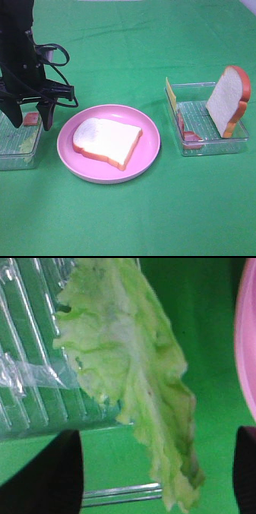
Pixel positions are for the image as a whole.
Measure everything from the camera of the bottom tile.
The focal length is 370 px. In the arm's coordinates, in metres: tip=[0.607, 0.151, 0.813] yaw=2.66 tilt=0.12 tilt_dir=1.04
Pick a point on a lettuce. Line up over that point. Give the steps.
Lettuce: pixel (124, 359)
Where the gripper would land: (155, 347)
Error right in the image ≈ -0.015 m
Error up in the image ≈ -0.002 m
Image right, in the arm's axes = (cos(yaw), sin(yaw)) = (cos(2.66), sin(2.66)) = (-0.886, 0.463)
Image up, in the arm's axes = (-sin(yaw), cos(yaw)) = (-0.463, -0.886)
Move = error right · image right + error up · image up = -0.015 · (-0.886, 0.463) + (-0.002) · (-0.463, -0.886) = (0.014, -0.005) m
Target = tip + move = (0.607, 0.151) + (0.014, -0.005) = (0.621, 0.146) m
Length of the move = √(0.014² + (-0.005)²) = 0.015 m
Lined up already (within 0.02 m)? 0.015 < 0.02, so yes
